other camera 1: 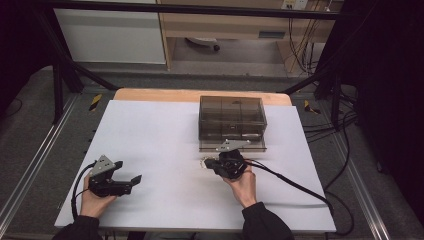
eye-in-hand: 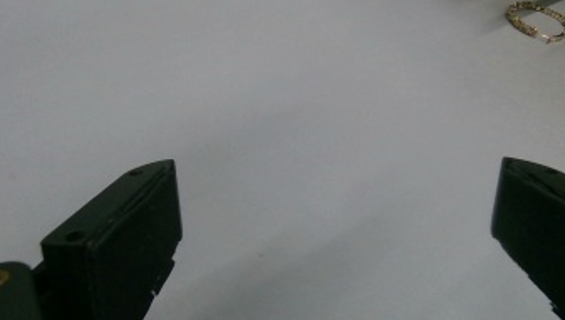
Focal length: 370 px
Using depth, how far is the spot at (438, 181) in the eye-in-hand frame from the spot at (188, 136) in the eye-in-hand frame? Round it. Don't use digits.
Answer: Twelve centimetres
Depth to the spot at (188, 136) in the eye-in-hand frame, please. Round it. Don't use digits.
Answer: Seventeen centimetres
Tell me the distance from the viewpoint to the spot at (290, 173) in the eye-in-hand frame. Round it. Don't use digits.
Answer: Sixteen centimetres
